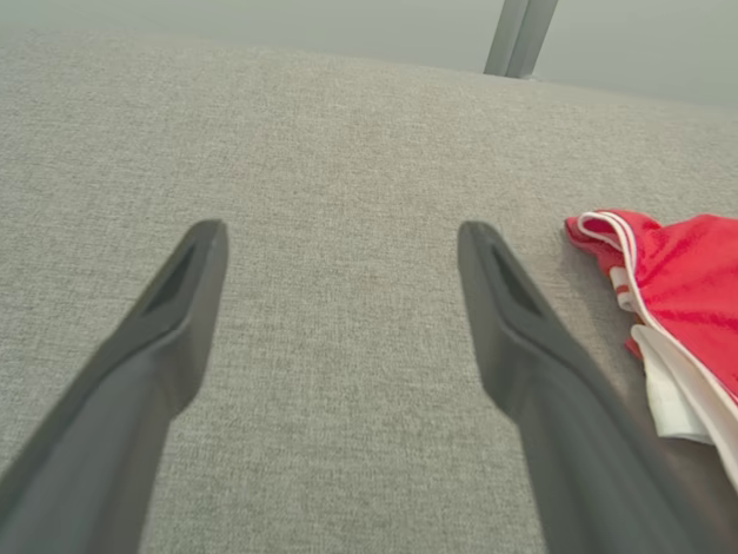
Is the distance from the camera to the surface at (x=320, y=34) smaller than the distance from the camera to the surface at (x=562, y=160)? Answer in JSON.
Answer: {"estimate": false}
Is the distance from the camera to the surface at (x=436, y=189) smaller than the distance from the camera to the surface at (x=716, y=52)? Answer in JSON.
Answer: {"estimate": true}
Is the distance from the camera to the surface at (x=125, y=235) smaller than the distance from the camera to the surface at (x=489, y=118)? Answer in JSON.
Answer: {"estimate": true}
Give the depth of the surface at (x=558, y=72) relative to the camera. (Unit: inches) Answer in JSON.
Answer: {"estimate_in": 31.2}
